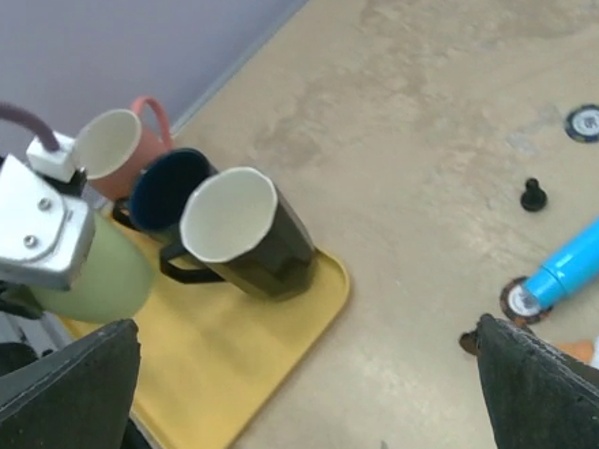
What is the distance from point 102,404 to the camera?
0.388 feet

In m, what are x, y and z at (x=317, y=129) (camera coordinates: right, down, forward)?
(0.019, -0.098, 0.626)

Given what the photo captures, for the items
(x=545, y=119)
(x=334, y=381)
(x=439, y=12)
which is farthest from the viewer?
(x=439, y=12)

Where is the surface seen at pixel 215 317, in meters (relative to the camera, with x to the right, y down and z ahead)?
(-0.079, 0.088, 0.552)

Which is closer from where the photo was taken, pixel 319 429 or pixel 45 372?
pixel 45 372

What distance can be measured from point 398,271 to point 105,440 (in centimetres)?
40.7

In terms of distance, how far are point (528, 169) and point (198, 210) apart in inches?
11.11

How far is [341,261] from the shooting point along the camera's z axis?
1.733ft

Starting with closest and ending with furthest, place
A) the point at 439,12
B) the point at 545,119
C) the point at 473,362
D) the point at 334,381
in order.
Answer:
the point at 473,362, the point at 334,381, the point at 545,119, the point at 439,12

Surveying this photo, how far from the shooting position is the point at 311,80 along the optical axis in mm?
668

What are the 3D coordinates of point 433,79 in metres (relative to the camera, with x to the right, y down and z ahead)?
(0.135, -0.145, 0.600)

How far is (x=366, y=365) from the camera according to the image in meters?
0.474

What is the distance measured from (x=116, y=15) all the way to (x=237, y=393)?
0.439 metres

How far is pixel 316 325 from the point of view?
508 millimetres

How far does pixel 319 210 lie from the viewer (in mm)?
573

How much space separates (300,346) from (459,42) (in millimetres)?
349

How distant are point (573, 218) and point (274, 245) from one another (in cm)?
24.0

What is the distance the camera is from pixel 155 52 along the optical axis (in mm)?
720

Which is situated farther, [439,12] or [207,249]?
[439,12]

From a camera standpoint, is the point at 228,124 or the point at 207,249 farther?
the point at 228,124

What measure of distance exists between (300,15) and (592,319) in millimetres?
495

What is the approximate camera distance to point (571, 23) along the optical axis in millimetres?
569

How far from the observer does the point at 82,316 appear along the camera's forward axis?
43.3 centimetres
